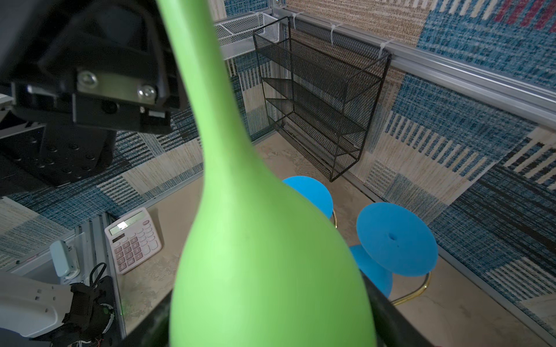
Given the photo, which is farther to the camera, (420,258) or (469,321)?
(469,321)

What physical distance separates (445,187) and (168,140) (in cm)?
79.1

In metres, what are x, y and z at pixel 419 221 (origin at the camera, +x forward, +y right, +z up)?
(0.211, 0.155, -0.051)

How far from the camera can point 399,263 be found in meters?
0.184

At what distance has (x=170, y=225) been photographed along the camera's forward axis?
2.001 ft

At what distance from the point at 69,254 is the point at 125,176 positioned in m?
0.239

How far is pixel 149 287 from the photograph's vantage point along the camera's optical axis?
1.663 feet

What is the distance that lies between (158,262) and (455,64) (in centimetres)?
77.2

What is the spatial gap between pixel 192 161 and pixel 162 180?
11.9cm

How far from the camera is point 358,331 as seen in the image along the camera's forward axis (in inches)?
2.22

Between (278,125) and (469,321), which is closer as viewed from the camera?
(469,321)

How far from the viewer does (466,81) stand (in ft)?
1.011

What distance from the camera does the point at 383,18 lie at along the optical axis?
0.394 meters

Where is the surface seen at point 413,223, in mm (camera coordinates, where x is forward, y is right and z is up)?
(209, 148, -53)

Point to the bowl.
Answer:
(264, 255)

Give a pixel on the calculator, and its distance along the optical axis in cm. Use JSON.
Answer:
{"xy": [134, 240], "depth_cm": 56.8}

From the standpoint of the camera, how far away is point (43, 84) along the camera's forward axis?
0.081 meters

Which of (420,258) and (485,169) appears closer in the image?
(420,258)

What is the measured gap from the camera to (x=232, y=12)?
556 mm
